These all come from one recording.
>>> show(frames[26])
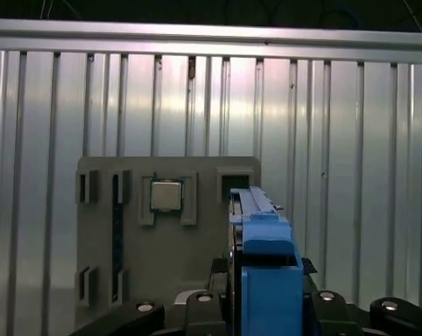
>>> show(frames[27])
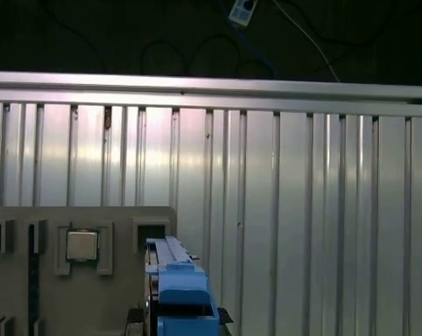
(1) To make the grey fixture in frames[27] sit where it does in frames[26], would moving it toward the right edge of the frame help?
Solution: yes
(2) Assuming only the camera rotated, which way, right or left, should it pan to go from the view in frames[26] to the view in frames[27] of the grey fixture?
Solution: right
